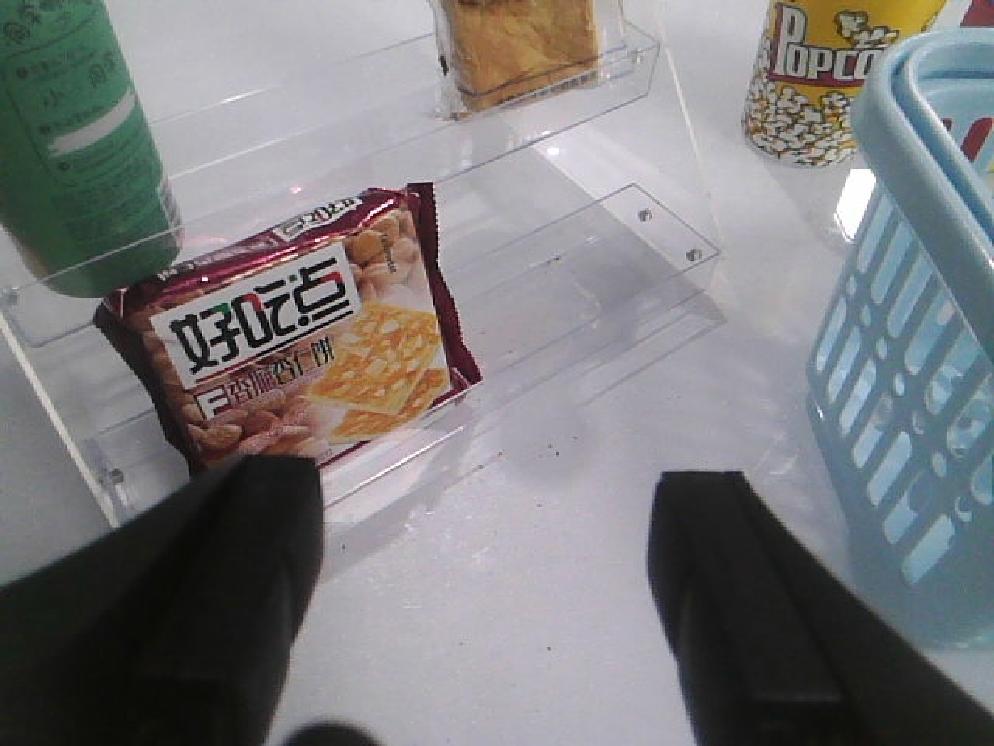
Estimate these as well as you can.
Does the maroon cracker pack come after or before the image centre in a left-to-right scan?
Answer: Before
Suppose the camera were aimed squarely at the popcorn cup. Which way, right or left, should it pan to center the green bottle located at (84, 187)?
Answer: Left
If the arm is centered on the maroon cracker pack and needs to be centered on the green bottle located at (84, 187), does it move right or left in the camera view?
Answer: Left
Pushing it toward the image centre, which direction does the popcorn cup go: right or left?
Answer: Left
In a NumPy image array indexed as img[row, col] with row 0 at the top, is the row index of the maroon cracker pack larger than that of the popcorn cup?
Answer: Yes
